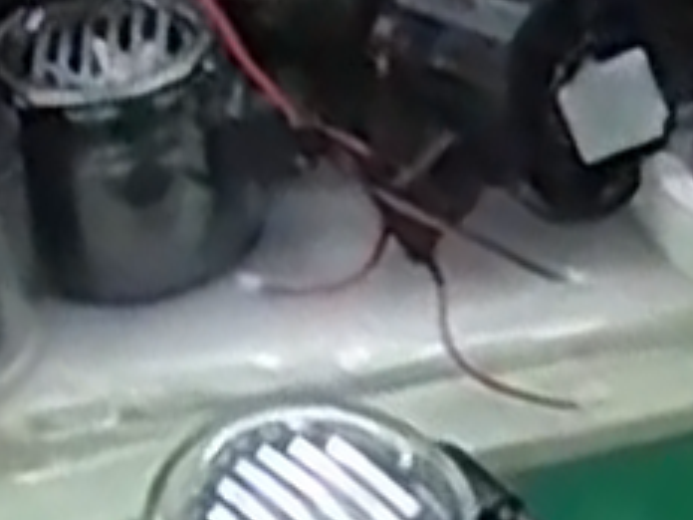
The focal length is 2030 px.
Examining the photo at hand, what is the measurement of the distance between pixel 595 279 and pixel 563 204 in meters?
0.02

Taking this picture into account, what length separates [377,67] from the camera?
49.7 cm

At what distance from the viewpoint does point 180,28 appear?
471 millimetres

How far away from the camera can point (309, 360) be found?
45.4cm

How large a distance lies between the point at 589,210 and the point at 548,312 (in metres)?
0.03

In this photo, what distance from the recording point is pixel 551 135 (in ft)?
1.52

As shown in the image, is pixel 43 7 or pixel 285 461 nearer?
pixel 285 461

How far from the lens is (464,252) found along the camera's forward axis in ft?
1.54

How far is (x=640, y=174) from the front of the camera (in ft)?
1.56

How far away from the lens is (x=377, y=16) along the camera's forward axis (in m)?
0.50

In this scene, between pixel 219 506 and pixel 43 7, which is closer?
pixel 219 506

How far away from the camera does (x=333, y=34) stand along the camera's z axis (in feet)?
1.60

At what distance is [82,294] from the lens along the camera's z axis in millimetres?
475

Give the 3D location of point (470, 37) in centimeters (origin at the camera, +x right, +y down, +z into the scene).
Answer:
(3.0, -5.3, 48.7)

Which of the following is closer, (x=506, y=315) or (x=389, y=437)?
(x=389, y=437)

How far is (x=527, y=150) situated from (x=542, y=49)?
25 mm

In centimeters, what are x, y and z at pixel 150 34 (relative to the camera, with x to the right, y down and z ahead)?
(-4.4, -5.1, 47.2)

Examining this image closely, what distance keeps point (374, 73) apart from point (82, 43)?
0.232 ft

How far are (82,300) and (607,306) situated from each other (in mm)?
120

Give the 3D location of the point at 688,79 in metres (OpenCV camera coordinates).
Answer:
(0.088, -0.046, 0.516)

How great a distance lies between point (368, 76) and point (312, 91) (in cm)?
2.0
